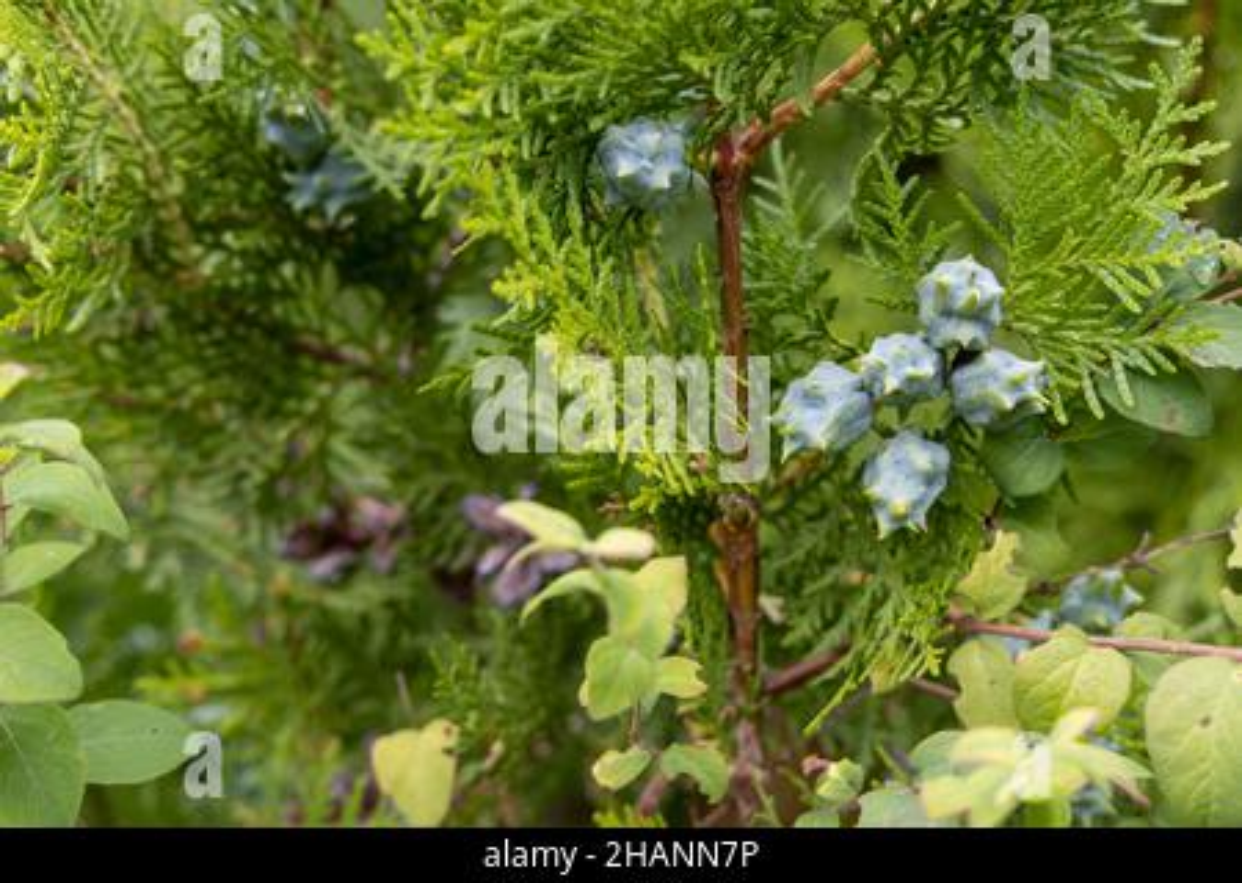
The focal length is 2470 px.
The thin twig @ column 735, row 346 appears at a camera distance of 46.8 cm.
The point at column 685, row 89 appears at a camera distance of 44.8 cm.
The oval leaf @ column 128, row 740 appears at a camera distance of 45.6 cm.
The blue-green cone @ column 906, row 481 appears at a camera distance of 45.4 cm.
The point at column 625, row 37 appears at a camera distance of 43.5 cm.
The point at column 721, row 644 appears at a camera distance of 50.2 cm.
